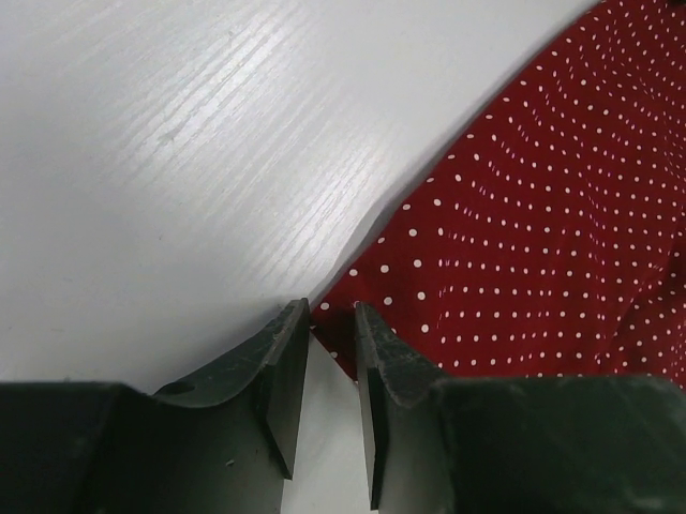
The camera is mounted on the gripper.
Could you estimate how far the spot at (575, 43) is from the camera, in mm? It's roughly 247 mm from the lens.
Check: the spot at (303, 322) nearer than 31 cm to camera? yes
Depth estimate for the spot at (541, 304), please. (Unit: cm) Approximately 24.5 cm.
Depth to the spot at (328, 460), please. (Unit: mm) Looks like 161 mm.
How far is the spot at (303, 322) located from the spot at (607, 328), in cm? Looks like 23.7 cm.
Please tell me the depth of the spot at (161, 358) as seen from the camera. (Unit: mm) Somewhere near 124 mm.
